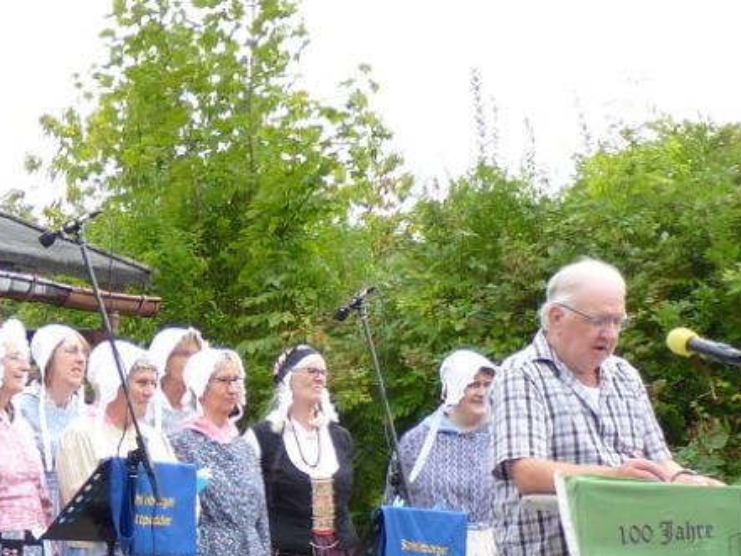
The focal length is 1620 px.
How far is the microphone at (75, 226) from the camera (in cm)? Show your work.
Edge pixels: (39, 242), (102, 212)
Physical size across the view ≈ 27.8 cm
Size in pixels = √((102 − 39)² + (242 − 212)²) = 70 px
Depth = focal length × physical size / size in pixels = 1620 × 27.8 / 70 = 643.4 cm
